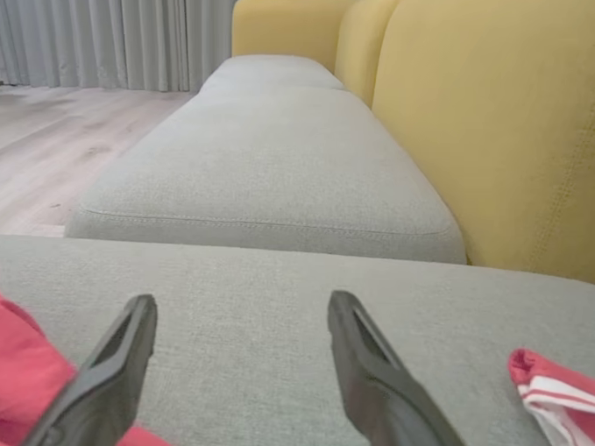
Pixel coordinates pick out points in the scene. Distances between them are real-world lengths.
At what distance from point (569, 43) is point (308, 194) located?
32.7 cm

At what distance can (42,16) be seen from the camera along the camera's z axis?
3324 mm

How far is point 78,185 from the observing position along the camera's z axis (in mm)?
1531

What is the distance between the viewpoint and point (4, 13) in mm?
3283

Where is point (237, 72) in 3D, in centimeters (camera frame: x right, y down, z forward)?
(-25.1, -60.9, 181.8)

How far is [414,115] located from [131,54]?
3119mm

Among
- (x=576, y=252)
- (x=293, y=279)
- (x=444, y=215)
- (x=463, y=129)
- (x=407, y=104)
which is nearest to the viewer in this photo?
(x=293, y=279)

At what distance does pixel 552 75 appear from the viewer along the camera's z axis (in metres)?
0.541

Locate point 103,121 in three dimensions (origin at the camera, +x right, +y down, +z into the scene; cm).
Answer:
(-113.0, -59.8, 247.6)

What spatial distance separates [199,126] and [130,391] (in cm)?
82.4

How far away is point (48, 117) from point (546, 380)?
2.858 metres

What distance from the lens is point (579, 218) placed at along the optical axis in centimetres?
52.9

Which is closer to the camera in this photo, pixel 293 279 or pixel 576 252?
pixel 293 279

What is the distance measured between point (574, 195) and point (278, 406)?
1.489ft

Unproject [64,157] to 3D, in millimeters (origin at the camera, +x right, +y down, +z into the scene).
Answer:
(-1029, -296, 1833)

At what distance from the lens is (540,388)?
0.226 meters

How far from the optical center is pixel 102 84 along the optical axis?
11.599 ft

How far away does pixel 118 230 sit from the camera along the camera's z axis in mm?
549

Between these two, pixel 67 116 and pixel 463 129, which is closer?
pixel 463 129

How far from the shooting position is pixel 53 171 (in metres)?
1.652

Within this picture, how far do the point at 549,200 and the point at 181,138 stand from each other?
22.41 inches

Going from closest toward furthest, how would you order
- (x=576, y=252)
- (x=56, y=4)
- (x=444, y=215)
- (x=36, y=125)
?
(x=576, y=252)
(x=444, y=215)
(x=36, y=125)
(x=56, y=4)

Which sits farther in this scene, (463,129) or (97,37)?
(97,37)
